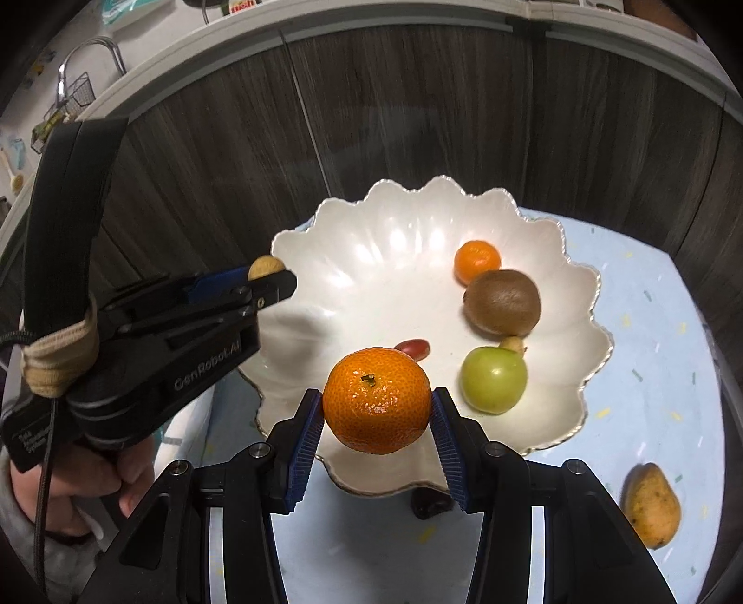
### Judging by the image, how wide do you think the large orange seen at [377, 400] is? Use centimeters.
~4.3 cm

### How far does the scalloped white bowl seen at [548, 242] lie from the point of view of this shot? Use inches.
~8.4 in

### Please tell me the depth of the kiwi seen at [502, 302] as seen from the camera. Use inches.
~7.6 in

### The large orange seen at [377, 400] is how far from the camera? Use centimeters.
~10.0 cm

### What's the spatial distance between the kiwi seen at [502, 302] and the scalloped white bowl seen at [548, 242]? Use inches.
~3.4 in

